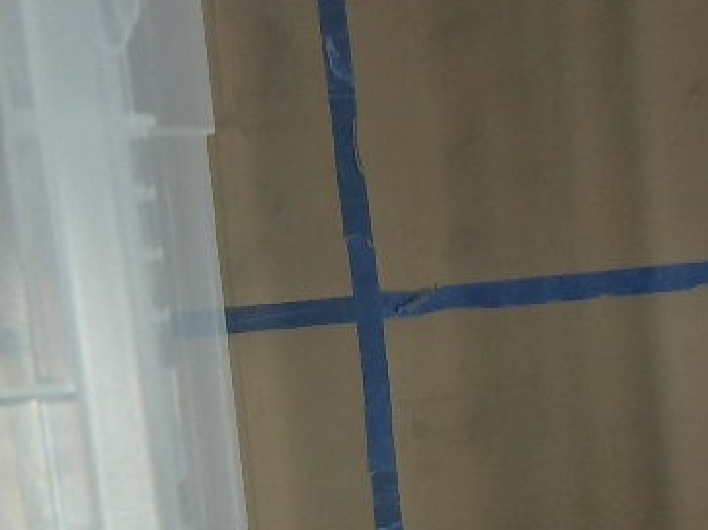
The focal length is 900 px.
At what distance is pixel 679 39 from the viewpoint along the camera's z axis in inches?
12.07

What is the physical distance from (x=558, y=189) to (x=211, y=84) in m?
0.130

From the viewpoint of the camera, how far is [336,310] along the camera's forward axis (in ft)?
1.099

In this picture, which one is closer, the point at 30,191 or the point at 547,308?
the point at 30,191

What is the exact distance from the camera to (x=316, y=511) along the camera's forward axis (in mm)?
346

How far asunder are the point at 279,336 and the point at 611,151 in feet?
0.455

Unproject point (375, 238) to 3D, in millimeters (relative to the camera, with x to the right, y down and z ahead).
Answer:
(8, -10, 330)

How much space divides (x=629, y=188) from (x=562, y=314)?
52 mm

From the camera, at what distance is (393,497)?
1.121 feet

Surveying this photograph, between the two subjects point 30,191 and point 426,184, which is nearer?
point 30,191

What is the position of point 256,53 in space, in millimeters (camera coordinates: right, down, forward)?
(-35, -76, 326)

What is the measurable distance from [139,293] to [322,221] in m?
0.157

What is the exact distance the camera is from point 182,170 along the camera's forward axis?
324mm

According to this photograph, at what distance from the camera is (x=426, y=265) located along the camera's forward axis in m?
0.329

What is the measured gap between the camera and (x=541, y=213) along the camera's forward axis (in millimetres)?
321

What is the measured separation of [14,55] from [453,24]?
0.181m

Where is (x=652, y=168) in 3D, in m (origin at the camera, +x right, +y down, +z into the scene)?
(0.107, -0.035, 0.314)

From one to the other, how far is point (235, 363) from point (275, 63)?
0.111 m

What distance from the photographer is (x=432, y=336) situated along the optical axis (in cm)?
33.2

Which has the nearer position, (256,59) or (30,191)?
(30,191)

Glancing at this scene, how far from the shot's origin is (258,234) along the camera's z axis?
1.099 feet
